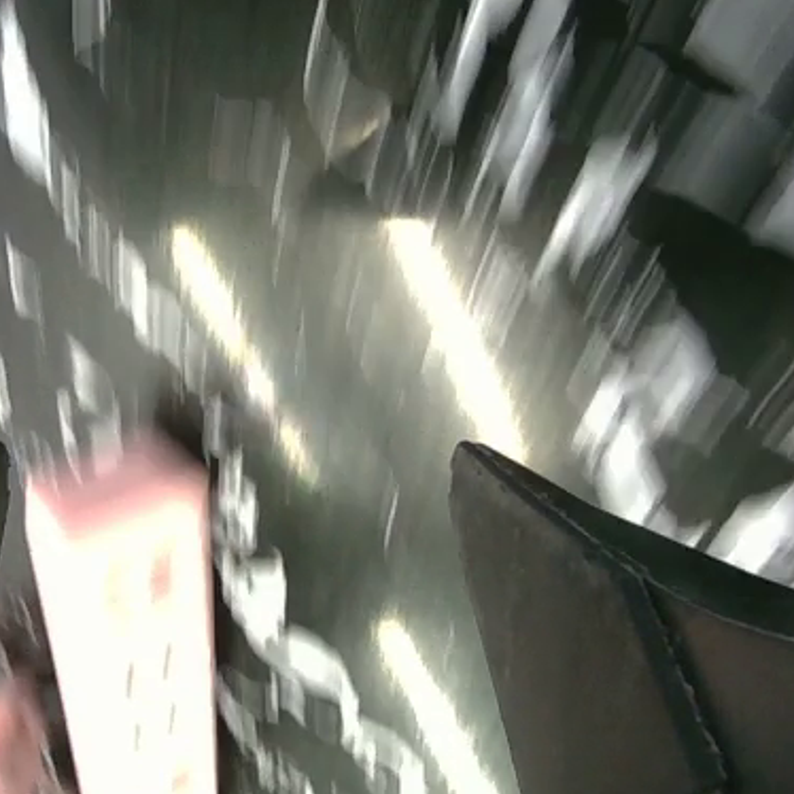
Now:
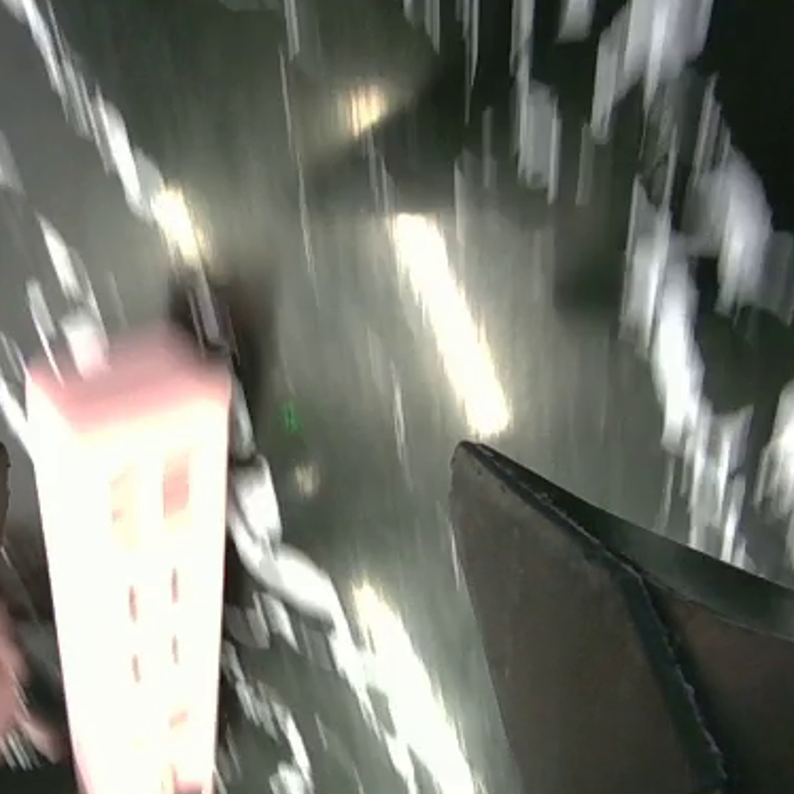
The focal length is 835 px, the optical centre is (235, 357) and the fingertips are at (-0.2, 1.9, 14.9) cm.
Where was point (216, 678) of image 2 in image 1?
[212, 743]
